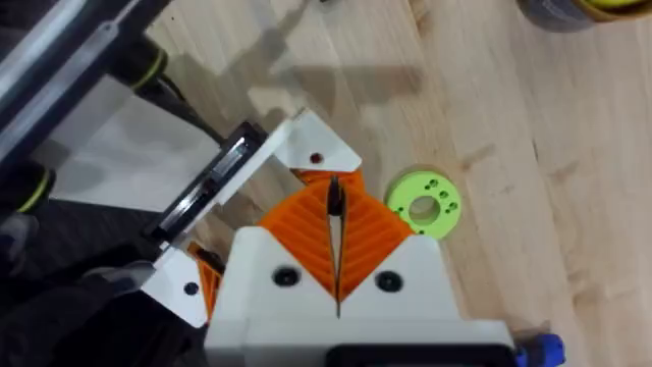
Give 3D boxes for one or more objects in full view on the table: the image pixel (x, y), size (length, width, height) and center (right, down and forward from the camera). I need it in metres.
lime green plastic ring: [445, 215], [0.093, 0.071, 0.020], [0.121, 0.021, 0.453] m

